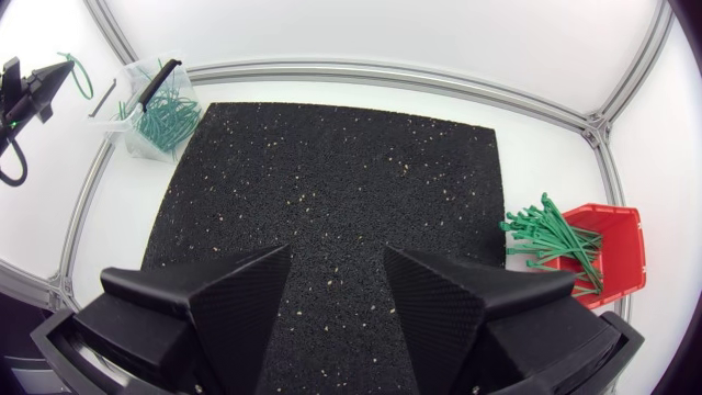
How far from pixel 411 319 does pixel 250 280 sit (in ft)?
0.216

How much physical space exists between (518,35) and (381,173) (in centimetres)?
38.9

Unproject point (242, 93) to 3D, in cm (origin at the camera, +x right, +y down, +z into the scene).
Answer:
(-22.0, -20.7, 50.7)

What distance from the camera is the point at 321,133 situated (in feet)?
1.382

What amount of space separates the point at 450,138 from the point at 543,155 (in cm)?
22.6

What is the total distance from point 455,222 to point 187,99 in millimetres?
540

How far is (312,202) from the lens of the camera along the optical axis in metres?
0.366

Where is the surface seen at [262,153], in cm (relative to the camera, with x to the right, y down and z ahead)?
(-13.4, -5.5, 41.4)

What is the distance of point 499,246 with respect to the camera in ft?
1.012

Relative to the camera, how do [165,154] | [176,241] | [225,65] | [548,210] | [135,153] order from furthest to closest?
[225,65]
[135,153]
[165,154]
[176,241]
[548,210]

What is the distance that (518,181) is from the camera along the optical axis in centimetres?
36.2

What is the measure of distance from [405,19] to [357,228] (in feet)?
1.246

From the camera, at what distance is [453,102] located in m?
0.453

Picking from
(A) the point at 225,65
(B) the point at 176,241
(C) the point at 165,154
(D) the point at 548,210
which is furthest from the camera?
(A) the point at 225,65

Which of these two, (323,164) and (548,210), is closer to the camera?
(548,210)

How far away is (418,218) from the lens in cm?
34.1

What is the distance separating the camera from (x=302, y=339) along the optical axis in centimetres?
28.0

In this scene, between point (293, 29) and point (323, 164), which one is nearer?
point (323, 164)

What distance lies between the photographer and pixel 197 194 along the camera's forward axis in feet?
1.272

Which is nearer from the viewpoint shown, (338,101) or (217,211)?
(217,211)

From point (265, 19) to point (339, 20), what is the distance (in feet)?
0.508

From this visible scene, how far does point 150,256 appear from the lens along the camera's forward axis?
13.43 inches

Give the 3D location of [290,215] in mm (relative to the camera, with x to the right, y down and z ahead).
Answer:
(-74, 45, 359)
